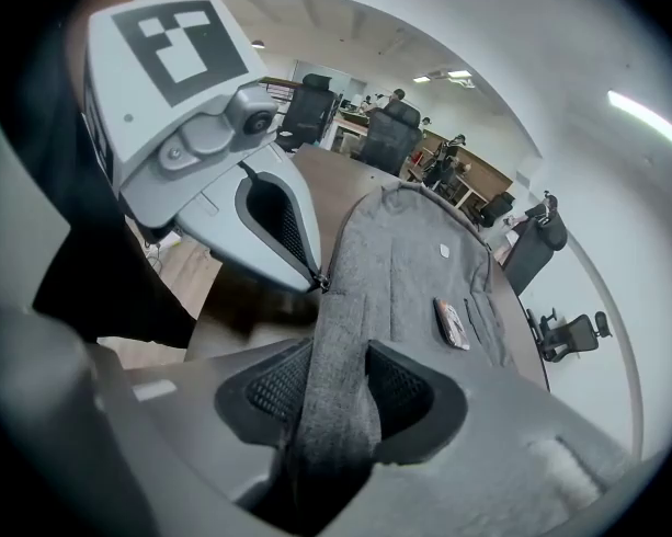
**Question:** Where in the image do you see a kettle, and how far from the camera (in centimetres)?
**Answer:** Not in frame

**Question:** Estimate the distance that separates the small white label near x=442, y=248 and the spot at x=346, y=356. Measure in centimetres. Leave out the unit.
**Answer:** 23.5

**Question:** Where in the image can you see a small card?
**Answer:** x=452, y=324

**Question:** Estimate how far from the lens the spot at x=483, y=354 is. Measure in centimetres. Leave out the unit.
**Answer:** 17.7

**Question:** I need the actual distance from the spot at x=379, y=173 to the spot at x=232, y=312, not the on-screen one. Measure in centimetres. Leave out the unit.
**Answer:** 58.4

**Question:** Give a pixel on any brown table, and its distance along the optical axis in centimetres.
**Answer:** x=332, y=186, 33.8 cm

